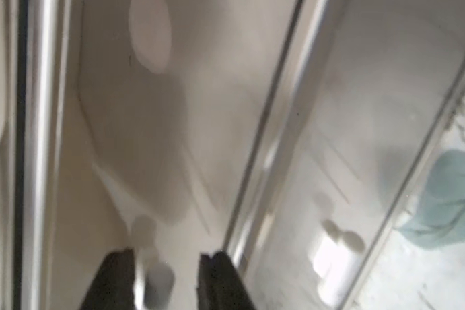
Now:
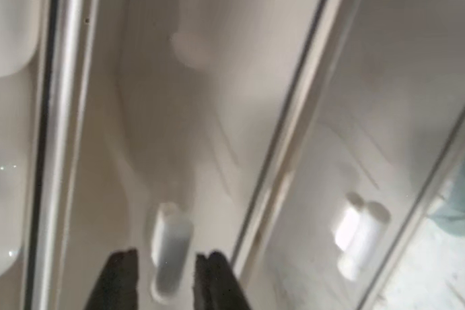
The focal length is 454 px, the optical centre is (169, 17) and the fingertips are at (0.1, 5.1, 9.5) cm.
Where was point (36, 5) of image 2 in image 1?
[1, 93]
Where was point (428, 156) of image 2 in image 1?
[396, 175]
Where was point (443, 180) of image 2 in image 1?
[409, 197]
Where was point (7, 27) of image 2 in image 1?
out of view
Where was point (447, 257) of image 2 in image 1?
[416, 268]
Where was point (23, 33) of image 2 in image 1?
out of view
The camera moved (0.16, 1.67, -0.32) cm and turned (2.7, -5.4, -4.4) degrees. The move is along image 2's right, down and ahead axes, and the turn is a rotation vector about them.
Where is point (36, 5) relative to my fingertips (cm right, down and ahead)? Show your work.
Match in image 1: (1, 93)
Lens distortion: small
Without the rotation = (1, 93) rotated by (-2.7, 5.4, 4.4) degrees = (41, 101)
Parallax in y = 101 - 5 = 96 px
Pixels from centre = 101 - 17 = 84 px
Depth = (focal length × move down - pixels from centre × move ahead) / parallax = (454 × 1.67 - 84 × (-0.32)) / 96 = (758.18 - (-26.88)) / 96 = 785.06 / 96 = 8.2 cm
Right of the camera = (x - centre x) × depth / focal length = (36 - 169) × 8.2 / 454 = -2.4 cm
Down from the camera = (y - centre y) × depth / focal length = (5 - 17) × 8.2 / 454 = -0.2 cm
Offset = (right, down, depth) - fingertips = (-2.4, -0.2, 8.2) - (0.1, 5.1, 9.5) = (-2.5, -5.3, -1.3) cm
If I closed now, would that point be between the fingertips? no
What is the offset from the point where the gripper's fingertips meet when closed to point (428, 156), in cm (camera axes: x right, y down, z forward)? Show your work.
Match in image 1: (396, 175)
Lens distortion: small
Without the rotation = (396, 175) rotated by (-2.7, 5.4, 4.4) degrees = (442, 229)
Parallax in y = 229 - 156 = 73 px
Pixels from centre = 229 - 17 = 212 px
Depth = (focal length × move down - pixels from centre × move ahead) / parallax = (454 × 1.67 - 212 × (-0.32)) / 73 = (758.18 - (-67.84)) / 73 = 826.02 / 73 = 11.3 cm
Right of the camera ≈ 6.5 cm
Down from the camera ≈ 3.2 cm
Offset = (right, down, depth) - fingertips = (6.5, 3.2, 11.3) - (0.1, 5.1, 9.5) = (6.4, -1.9, 1.8) cm
If I closed now, would that point be between the fingertips? no
